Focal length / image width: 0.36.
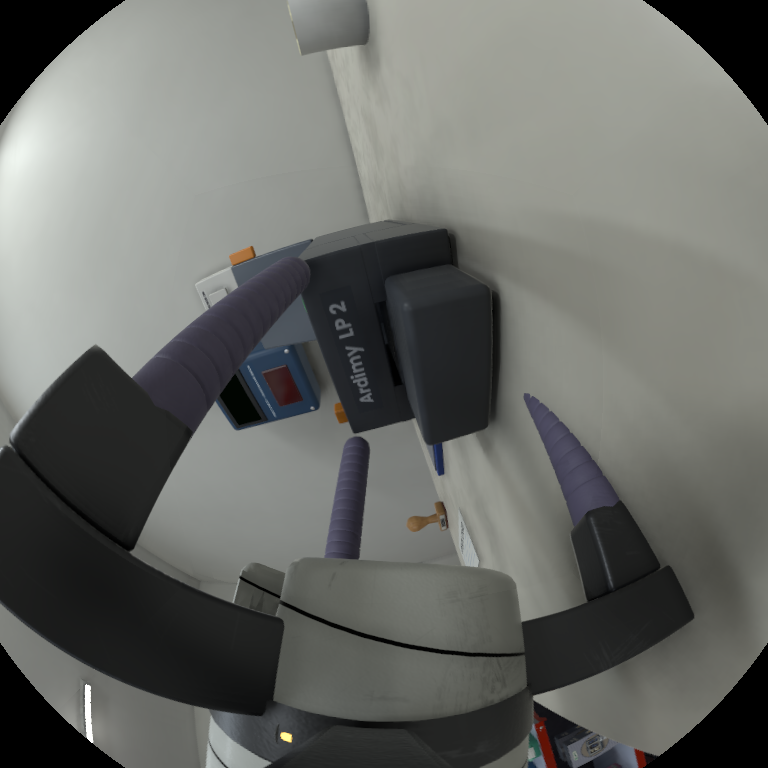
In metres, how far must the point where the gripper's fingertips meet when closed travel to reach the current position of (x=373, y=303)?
0.031

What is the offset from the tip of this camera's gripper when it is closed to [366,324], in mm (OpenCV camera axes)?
(-13, -20, 2)

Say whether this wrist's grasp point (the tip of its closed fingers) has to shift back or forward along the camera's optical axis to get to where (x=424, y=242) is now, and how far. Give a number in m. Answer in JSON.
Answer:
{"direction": "back", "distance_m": 0.018}

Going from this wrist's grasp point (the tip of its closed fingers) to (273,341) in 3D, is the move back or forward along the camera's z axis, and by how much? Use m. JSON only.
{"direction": "forward", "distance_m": 0.186}

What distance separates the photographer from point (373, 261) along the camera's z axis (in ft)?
0.408

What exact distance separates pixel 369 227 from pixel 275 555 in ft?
4.850

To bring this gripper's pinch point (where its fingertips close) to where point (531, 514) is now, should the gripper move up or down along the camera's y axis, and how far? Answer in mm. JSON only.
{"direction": "down", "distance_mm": 74}

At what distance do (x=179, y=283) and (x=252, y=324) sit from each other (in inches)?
22.10

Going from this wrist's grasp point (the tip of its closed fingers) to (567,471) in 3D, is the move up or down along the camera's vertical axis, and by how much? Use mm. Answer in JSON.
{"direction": "down", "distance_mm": 37}

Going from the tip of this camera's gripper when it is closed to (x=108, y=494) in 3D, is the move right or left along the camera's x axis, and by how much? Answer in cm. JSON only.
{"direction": "left", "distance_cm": 4.0}

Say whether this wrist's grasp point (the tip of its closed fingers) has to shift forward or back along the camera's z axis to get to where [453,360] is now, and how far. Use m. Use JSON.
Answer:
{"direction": "back", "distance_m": 0.029}

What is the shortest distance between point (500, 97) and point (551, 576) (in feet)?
0.606

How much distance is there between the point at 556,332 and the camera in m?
0.071

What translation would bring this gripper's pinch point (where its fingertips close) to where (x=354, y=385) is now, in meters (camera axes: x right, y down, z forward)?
(-0.021, 0.012, 0.022)

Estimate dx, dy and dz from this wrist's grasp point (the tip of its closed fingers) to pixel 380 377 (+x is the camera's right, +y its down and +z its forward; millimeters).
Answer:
(-6, 8, 23)

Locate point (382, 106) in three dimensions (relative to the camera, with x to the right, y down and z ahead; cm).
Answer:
(-0.1, -21.0, 13.6)

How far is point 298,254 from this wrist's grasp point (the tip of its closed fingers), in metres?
0.192

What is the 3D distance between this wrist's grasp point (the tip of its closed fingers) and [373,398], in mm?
38

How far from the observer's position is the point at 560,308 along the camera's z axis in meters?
0.065

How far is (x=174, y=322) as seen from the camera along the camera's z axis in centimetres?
47.4
